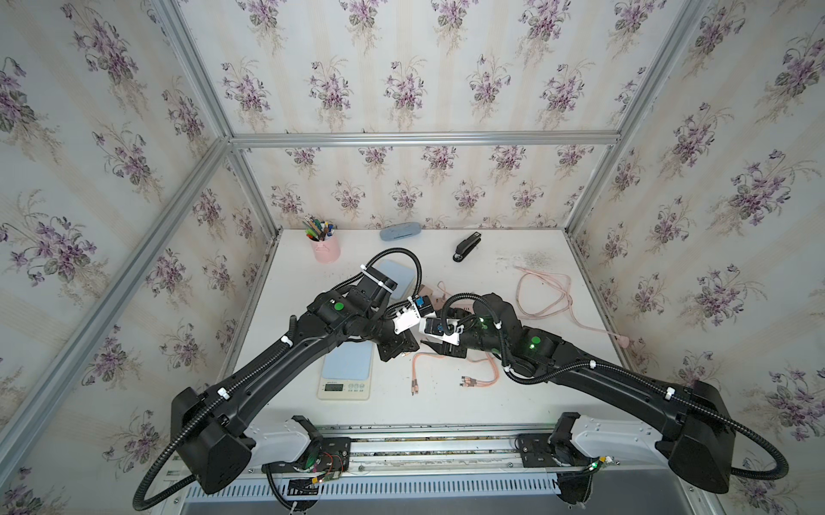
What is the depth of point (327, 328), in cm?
48.4
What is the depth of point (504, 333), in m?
0.557
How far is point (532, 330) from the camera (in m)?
0.592
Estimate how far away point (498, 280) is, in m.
1.079
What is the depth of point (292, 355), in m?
0.453
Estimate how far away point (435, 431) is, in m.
0.771
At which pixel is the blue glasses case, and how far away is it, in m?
(400, 230), 1.181 m
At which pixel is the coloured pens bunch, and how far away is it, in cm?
(319, 231), 107.3 cm
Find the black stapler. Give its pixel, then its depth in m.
(464, 248), 1.104 m
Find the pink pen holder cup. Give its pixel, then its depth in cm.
(328, 251), 105.5 cm
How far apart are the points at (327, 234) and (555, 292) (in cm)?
78.3
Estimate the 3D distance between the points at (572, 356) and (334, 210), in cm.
93.9
